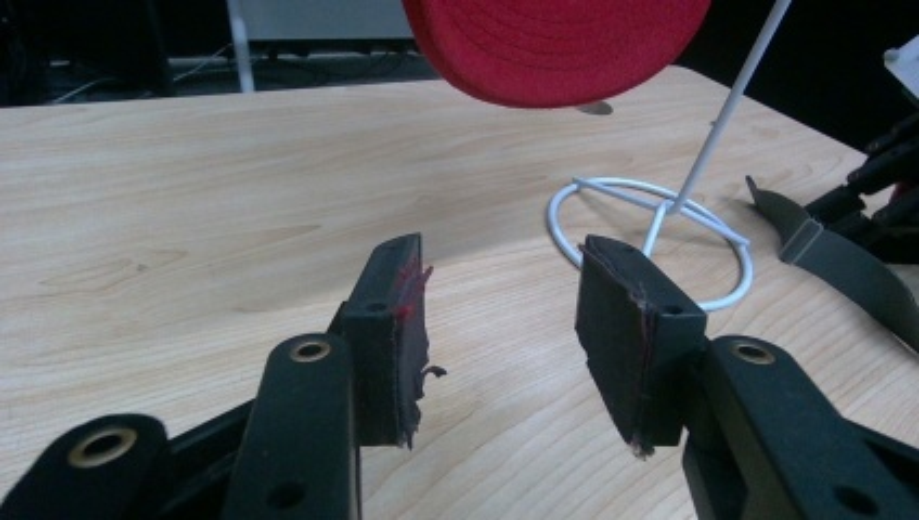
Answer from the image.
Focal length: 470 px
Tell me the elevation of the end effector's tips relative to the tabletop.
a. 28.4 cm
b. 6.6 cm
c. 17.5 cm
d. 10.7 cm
d

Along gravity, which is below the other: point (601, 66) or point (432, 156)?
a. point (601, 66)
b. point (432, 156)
b

